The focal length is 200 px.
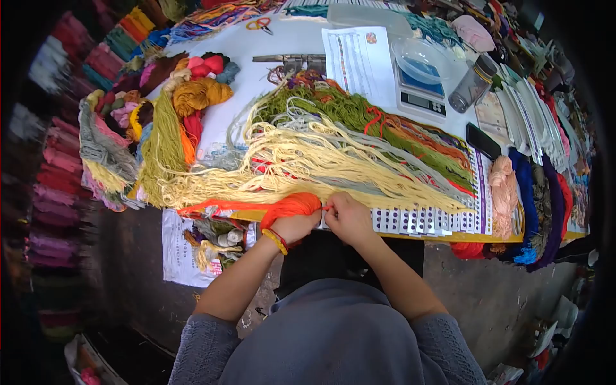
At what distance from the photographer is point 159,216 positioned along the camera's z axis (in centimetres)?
114.0

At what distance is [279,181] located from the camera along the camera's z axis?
41.6 cm

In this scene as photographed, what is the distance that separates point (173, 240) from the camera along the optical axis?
108.4 cm

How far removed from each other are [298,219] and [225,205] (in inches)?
7.61

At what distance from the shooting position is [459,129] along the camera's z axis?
16.28 inches

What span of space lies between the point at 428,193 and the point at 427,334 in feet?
0.982

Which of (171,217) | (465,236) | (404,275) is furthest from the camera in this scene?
(171,217)

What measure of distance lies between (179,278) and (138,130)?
968mm

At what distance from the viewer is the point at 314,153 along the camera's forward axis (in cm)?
40.2

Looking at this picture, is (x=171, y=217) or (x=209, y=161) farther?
(x=171, y=217)

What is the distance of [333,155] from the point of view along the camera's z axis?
15.65 inches

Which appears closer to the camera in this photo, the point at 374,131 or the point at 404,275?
the point at 404,275

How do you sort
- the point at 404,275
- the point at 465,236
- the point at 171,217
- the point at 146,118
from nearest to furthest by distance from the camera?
1. the point at 404,275
2. the point at 465,236
3. the point at 146,118
4. the point at 171,217

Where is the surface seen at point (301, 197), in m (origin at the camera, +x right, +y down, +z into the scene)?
(0.001, -0.004, 0.347)

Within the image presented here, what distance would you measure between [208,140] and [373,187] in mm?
438

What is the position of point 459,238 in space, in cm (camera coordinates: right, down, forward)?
(37.8, 9.1, 35.4)

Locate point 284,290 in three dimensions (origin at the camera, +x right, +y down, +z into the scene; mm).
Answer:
(-43, 236, 478)

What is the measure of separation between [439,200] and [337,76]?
1.372ft

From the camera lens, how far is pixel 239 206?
0.429m

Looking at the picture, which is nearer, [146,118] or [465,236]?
[465,236]

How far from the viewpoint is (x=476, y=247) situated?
0.563m

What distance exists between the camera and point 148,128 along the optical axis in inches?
17.76

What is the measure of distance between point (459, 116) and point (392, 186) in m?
0.362
